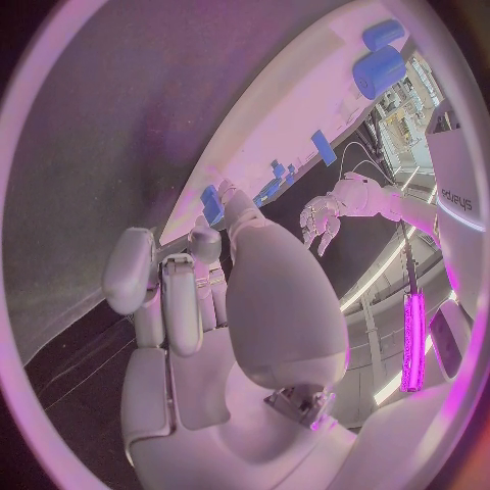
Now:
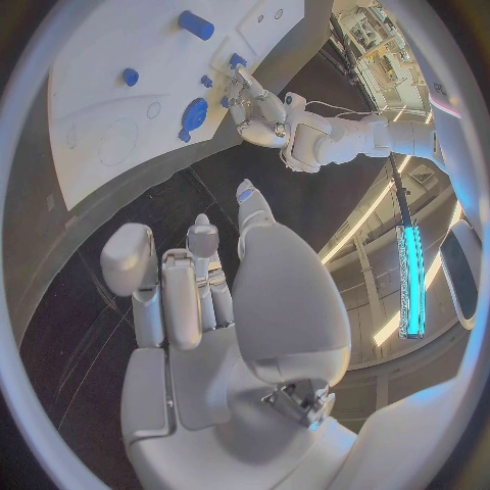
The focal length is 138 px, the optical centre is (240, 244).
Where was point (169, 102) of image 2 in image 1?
[264, 179]
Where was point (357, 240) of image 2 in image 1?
[365, 300]
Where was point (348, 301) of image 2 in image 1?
[350, 360]
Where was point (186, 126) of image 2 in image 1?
[262, 196]
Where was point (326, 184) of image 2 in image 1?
[343, 248]
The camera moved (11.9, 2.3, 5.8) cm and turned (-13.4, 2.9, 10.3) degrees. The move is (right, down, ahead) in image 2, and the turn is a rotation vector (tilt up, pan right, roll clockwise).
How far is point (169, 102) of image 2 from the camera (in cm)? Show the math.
In image 1: (264, 179)
Lens distortion: too large to triangulate
Depth by eye ≈ 15.2 cm
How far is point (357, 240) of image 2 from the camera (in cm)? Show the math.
In image 1: (365, 300)
Lens distortion: too large to triangulate
Depth by eye ≈ 197.5 cm
